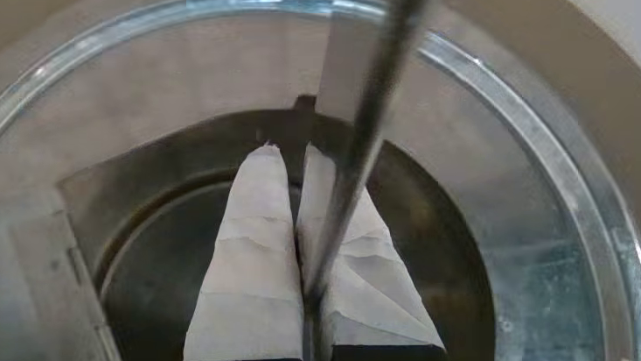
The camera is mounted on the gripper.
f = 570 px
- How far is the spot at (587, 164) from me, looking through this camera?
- About 0.204 metres
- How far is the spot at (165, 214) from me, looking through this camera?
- About 0.182 metres
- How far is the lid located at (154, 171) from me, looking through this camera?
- About 0.184 metres
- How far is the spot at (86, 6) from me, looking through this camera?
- About 0.194 metres
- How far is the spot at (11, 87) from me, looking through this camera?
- About 0.181 metres
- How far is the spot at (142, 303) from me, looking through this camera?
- About 0.175 metres
